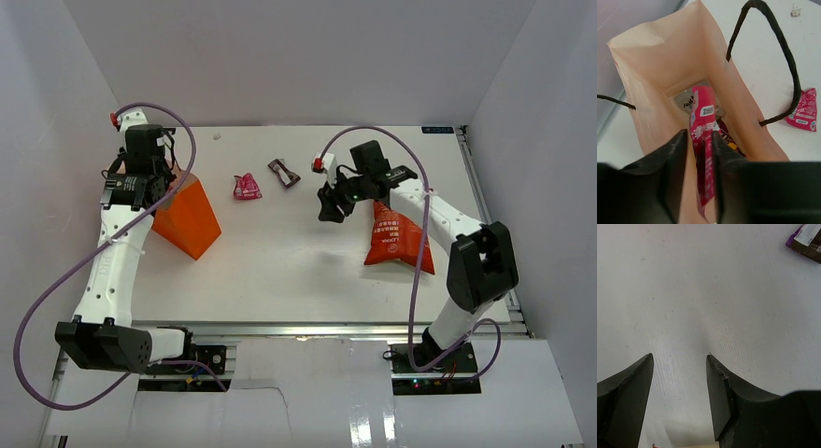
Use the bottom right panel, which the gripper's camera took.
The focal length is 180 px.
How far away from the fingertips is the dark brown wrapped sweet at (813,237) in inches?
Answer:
9.9 in.
